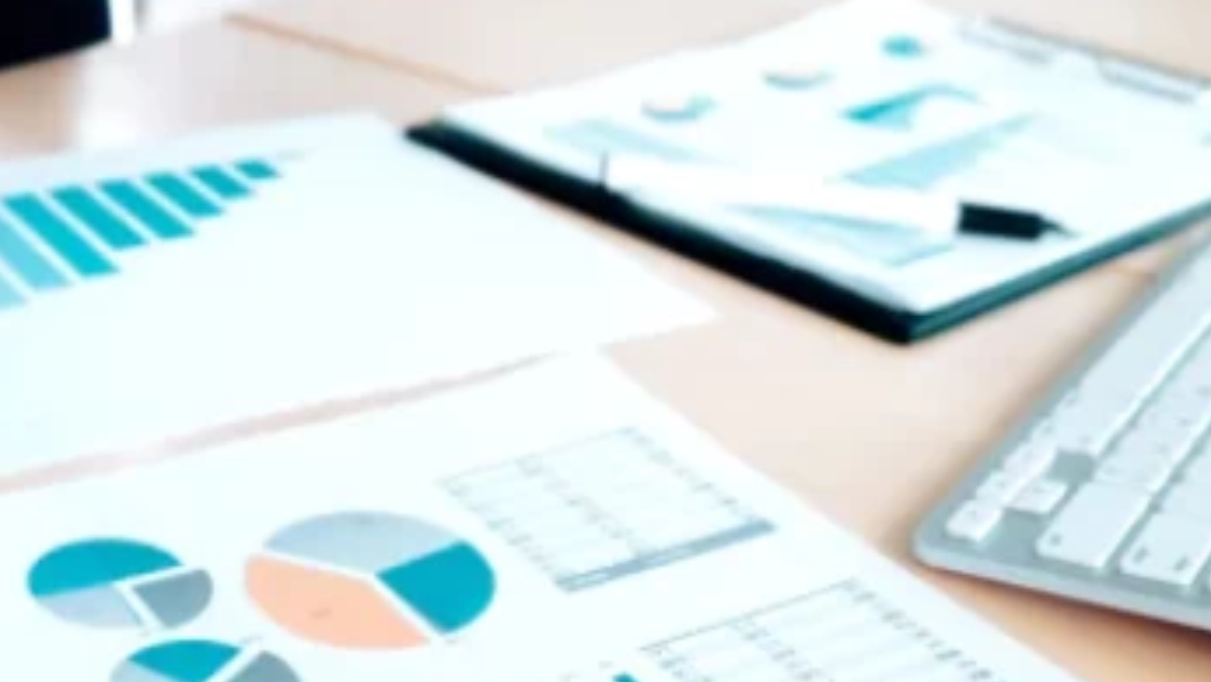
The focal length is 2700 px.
**Question:** At what distance from the camera does the pen at (824, 201) appear?
**Answer:** 75.4 cm

**Question:** At what distance from the camera does the point at (705, 452) appear?
**Answer:** 63.4 cm

**Question:** At what distance from the camera does the point at (1139, 459) appear?
**Answer:** 61.1 cm

**Question:** At what distance from the camera does the point at (106, 414) appear?
**Answer:** 64.1 cm

